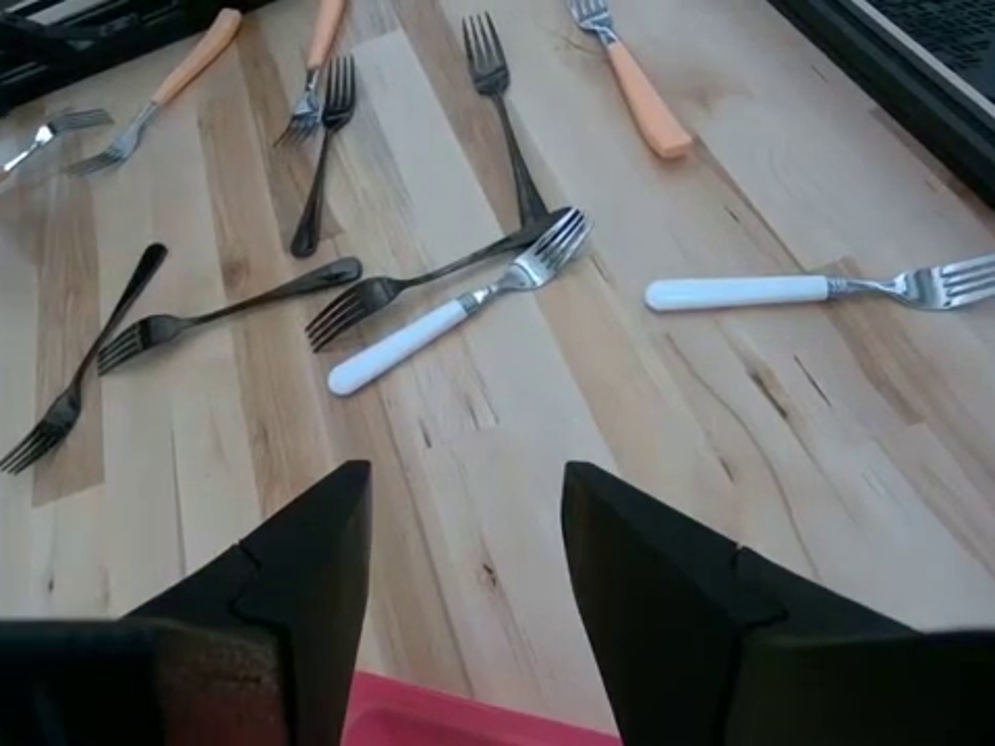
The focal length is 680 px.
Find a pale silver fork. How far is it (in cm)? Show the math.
Pixel: (554, 249)
Edge pixels: (339, 394), (588, 226)
Span in the image = sqrt((588 - 339)^2 + (394 - 226)^2) = 300 px
True span: about 17.2 cm
Distance = focal length * true span / span in the image = 680 * 17.2 / 300 = 39.0 cm
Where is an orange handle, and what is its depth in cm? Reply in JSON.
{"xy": [660, 127], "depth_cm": 40.0}
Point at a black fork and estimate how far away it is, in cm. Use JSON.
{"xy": [343, 92], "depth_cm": 49.9}
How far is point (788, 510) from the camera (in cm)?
29.3
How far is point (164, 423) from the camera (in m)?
0.391
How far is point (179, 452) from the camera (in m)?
0.379
